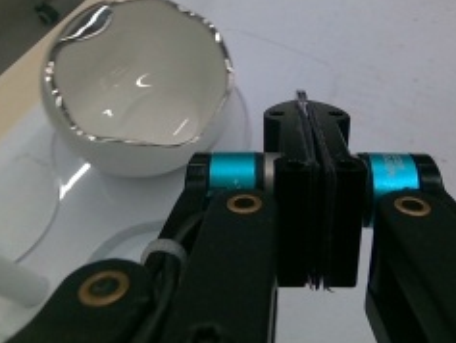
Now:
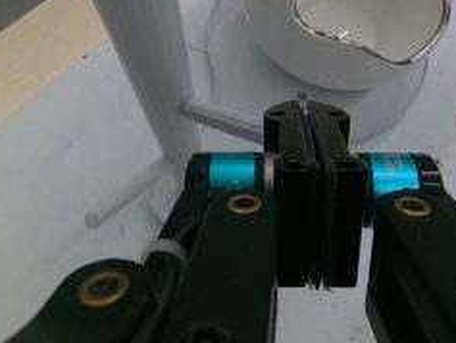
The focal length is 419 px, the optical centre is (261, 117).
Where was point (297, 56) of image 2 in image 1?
[96, 158]
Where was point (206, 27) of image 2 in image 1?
[50, 143]
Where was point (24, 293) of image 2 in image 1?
out of view
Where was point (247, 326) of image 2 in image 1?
on the gripper
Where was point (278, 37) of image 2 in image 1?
[75, 146]
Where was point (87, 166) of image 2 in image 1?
out of view
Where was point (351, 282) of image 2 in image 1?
on the gripper
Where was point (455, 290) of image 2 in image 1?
on the gripper
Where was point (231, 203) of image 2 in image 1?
on the gripper
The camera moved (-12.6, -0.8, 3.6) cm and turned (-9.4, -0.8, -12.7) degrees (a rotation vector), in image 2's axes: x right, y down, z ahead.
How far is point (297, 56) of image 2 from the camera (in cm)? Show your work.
Match in image 1: (96, 158)
Lens distortion: small
Corrected for the turn = (96, 158) rotated by (9.4, 0.8, 12.7) degrees = (105, 53)
Shift in x = 105 - 297 = -192 px
Pixels from centre = 105 - 261 = -156 px
Depth = (focal length · move right - pixels from centre · move ahead) / shift = (419 · (-12.6) - (-156) · 3.6) / (-192) = (-5279.4 - (-561.6)) / (-192) = -4717.8 / (-192) = 24.6 cm
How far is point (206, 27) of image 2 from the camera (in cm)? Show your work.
Match in image 1: (50, 143)
Lens distortion: small
Corrected for the turn = (50, 143) rotated by (9.4, 0.8, 12.7) degrees = (62, 28)
Shift in x = 62 - 206 = -144 px
Pixels from centre = 62 - 261 = -199 px
Depth = (focal length · move right - pixels from centre · move ahead) / shift = (419 · (-12.6) - (-199) · 3.6) / (-144) = (-5279.4 - (-716.4)) / (-144) = -4563 / (-144) = 31.7 cm
